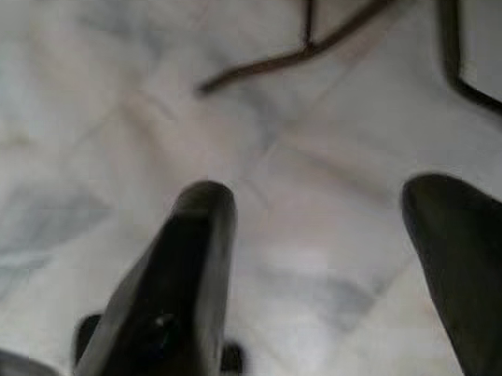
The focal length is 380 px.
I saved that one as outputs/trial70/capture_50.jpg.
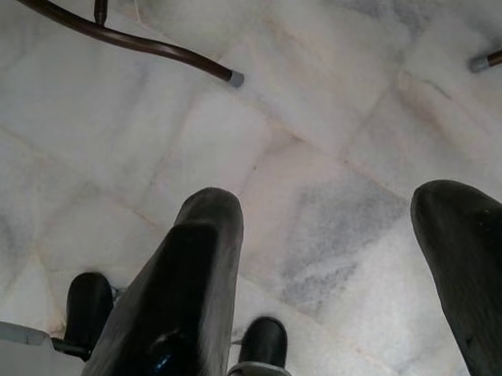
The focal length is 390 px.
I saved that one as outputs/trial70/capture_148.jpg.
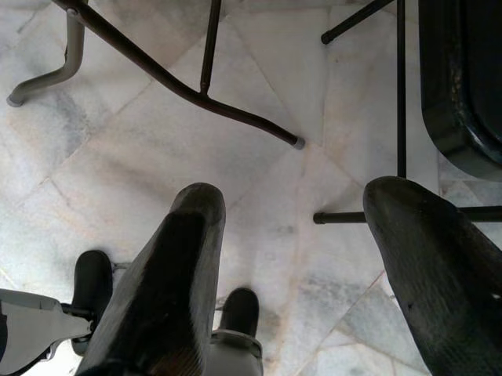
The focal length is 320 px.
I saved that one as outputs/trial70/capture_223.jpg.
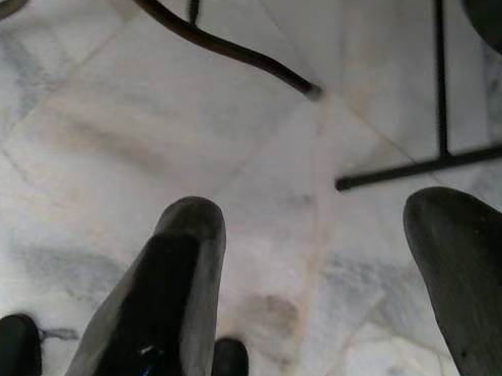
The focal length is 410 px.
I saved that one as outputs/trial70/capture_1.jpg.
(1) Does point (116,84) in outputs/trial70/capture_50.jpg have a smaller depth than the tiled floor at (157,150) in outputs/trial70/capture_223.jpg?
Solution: Nope.
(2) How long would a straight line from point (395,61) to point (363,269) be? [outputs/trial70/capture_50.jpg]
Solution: 0.469 metres.
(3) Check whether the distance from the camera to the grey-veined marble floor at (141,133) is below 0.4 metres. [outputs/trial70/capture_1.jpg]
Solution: Nope.
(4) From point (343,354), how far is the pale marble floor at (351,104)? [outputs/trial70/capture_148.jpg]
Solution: 0.420 metres.
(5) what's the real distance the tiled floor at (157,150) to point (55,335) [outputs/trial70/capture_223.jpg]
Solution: 0.378 metres.
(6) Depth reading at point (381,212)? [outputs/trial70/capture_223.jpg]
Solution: 0.091 metres.
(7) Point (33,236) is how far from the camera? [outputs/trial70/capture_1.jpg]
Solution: 0.656 metres.
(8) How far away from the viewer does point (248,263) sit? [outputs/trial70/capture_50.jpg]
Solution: 0.663 metres.
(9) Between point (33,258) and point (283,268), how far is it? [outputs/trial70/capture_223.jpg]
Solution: 0.500 metres.
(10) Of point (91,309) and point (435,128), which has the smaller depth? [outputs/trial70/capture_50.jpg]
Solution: Point (91,309).
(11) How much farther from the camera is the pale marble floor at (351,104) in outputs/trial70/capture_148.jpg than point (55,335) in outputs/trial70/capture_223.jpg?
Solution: 0.270 metres.
